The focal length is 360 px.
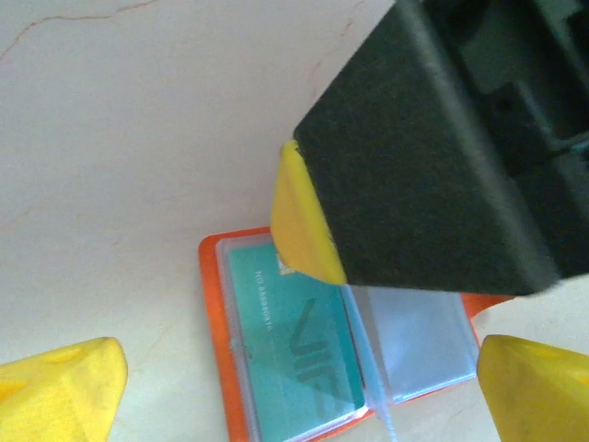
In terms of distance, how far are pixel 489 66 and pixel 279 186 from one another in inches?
1.99

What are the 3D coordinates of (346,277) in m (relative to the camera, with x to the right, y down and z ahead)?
(0.011, 0.012, 0.076)

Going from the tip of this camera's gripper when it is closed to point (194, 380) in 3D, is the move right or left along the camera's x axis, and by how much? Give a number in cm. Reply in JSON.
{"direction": "left", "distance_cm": 4.9}

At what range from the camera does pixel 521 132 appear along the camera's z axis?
6.0 centimetres

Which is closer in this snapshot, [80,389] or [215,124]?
[80,389]

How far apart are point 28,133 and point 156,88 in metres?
0.067

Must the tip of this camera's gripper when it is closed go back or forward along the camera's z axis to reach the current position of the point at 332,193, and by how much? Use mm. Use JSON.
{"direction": "back", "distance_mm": 17}

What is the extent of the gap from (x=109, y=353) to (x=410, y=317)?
15.3 cm

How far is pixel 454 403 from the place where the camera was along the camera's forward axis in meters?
0.197

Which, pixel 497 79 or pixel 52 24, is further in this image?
pixel 52 24

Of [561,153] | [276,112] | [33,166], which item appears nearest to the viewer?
[561,153]

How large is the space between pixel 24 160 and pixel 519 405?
0.216 metres

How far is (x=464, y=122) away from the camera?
60mm

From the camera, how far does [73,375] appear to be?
0.075m

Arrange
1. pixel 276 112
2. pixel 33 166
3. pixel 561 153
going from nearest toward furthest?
pixel 561 153, pixel 33 166, pixel 276 112

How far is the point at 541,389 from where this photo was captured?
70 mm

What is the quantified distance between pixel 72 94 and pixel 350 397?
208mm

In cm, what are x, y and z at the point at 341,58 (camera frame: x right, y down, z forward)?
(3.1, -10.6, 23.6)

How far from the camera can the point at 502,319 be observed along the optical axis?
0.715 feet

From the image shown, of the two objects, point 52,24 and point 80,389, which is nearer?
point 80,389

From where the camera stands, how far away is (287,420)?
16.5 cm

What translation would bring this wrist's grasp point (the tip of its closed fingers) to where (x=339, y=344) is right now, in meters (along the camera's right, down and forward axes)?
(0.020, 0.025, 0.081)

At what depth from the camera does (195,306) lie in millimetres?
177

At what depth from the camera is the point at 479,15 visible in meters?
0.067

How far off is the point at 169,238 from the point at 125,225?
0.072ft

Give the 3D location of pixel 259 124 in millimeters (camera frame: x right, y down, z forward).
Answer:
(-20, -55, 210)

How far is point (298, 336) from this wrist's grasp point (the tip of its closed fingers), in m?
0.080
